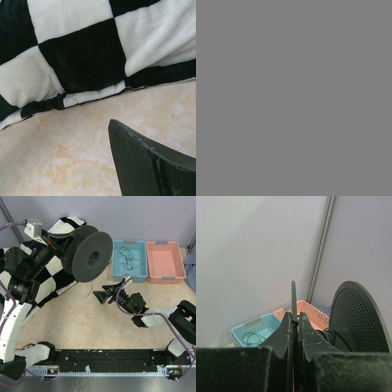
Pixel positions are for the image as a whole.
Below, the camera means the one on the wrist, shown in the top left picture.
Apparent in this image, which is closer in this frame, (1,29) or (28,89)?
(1,29)

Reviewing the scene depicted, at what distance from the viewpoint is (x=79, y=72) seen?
414 mm

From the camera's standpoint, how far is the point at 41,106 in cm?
49.2

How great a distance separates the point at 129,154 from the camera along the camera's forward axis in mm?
115

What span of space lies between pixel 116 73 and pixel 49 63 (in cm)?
13.4

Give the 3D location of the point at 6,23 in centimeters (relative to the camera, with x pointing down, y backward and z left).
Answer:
(-15.5, -39.8, 18.7)

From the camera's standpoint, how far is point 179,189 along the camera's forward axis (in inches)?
2.82

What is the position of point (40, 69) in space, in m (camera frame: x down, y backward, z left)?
(-0.058, -0.417, 0.119)

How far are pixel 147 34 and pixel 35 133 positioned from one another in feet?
1.006

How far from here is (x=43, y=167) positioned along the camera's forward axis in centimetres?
38.1

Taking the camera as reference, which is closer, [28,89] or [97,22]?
[97,22]

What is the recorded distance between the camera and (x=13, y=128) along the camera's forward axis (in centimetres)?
50.5

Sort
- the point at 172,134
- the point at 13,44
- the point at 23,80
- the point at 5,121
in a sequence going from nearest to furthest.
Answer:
the point at 172,134, the point at 13,44, the point at 23,80, the point at 5,121

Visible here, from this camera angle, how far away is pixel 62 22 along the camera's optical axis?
0.376m

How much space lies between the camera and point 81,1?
1.198 ft

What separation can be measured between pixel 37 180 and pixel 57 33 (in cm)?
27.6

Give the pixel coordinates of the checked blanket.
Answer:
[85, 52]

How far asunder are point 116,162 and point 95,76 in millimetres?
291
